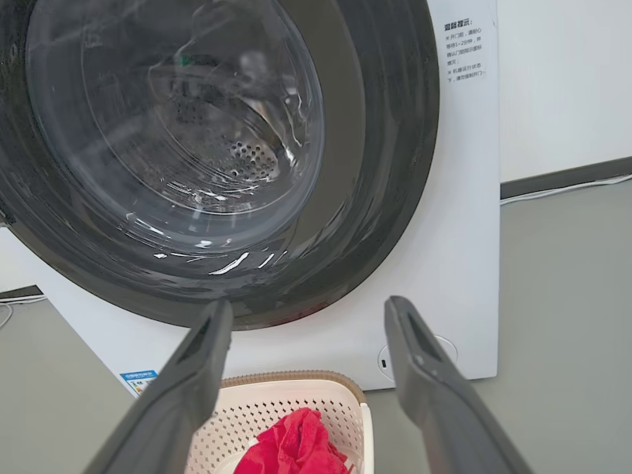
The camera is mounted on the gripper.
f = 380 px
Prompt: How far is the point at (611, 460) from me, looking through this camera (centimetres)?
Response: That's 43.7 cm.

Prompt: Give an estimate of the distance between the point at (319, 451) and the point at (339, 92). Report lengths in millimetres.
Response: 384 mm or so.

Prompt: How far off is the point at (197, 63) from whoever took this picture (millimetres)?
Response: That's 368 mm.

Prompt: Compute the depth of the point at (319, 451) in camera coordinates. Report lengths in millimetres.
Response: Estimated at 421 mm.

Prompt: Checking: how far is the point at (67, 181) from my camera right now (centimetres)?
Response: I'd estimate 43.3 cm.

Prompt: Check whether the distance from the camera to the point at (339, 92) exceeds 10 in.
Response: yes

